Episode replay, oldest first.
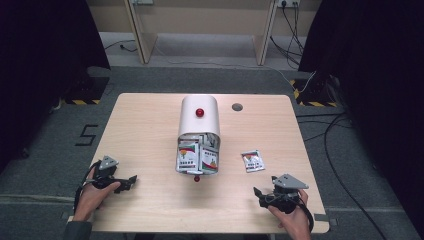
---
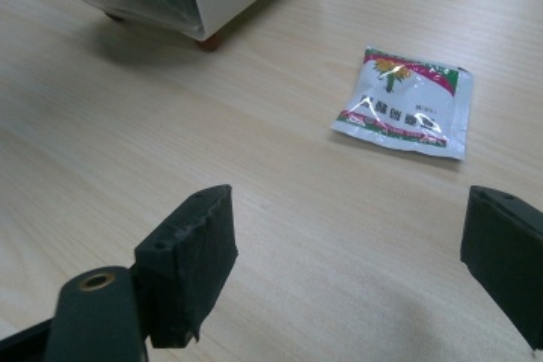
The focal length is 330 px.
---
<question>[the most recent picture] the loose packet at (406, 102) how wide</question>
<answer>about 0.07 meters</answer>
